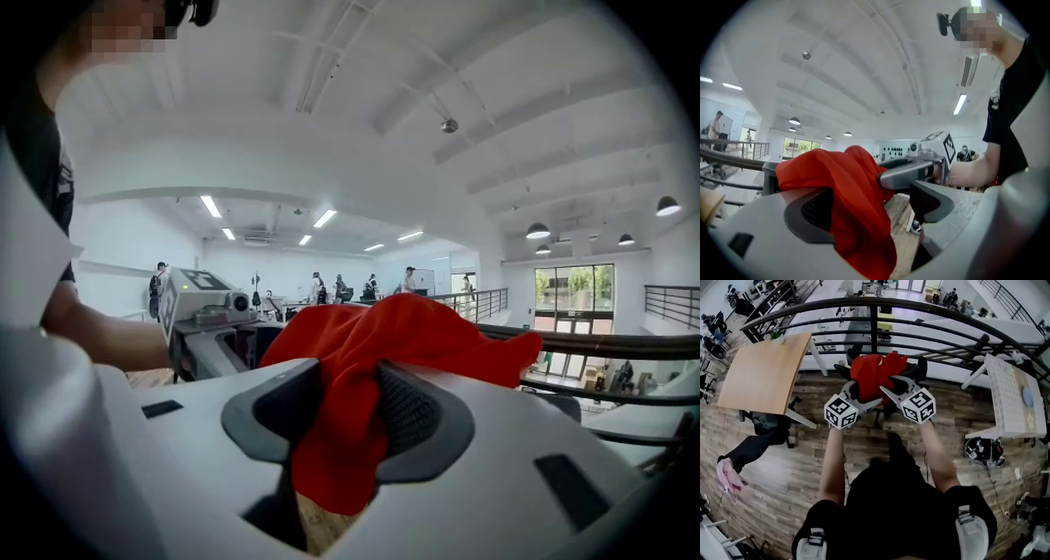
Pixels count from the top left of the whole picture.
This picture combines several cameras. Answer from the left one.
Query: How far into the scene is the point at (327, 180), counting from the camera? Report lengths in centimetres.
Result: 187.2 centimetres or so.
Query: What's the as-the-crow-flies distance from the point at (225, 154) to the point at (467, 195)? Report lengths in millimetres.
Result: Roughly 4986 millimetres in a straight line.
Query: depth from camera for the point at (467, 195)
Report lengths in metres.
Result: I'd estimate 3.478 metres.
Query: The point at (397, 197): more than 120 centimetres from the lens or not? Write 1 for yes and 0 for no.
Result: 1
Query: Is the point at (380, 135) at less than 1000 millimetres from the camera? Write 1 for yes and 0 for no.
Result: 0
